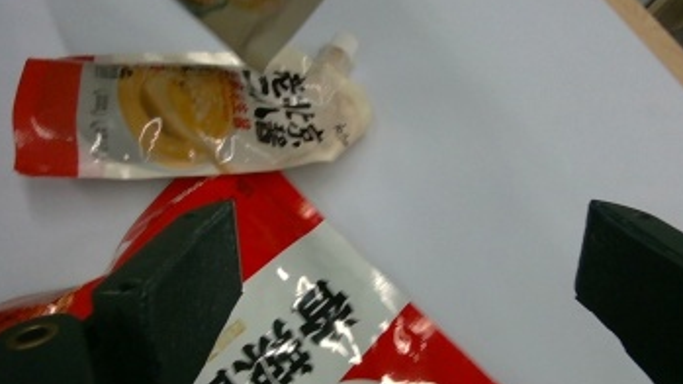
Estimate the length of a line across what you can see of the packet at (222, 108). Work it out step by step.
True size ~ 16.0 cm
Opposite edges: (15, 126), (364, 97)
Size in pixels = sqrt((364 - 15)**2 + (126 - 97)**2) = 350 px
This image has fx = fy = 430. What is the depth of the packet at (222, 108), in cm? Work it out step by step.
Distance = focal length * true size / size in pixels = 430 * 16.0 / 350 = 19.7 cm
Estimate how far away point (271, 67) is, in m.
0.245
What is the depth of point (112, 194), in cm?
19.4
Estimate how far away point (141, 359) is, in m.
0.064
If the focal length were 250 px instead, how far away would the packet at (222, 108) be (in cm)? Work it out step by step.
Distance = focal length * true size / size in pixels = 250 * 16.0 / 350 = 11.4 cm
